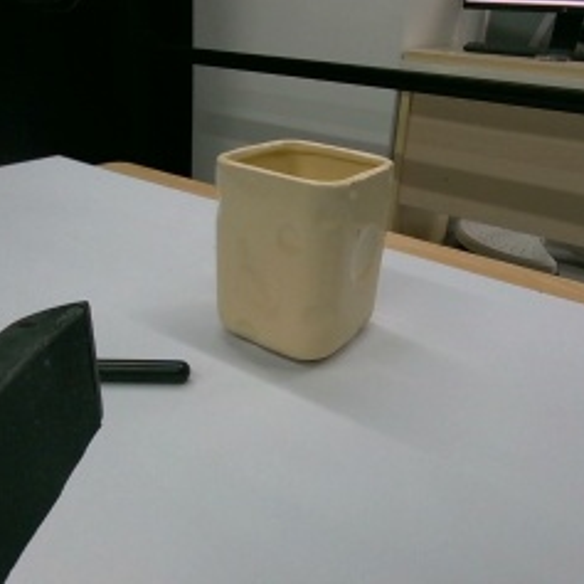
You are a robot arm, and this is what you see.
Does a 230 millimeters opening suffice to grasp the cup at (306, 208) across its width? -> Yes
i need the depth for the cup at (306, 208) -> Around 26.2 centimeters
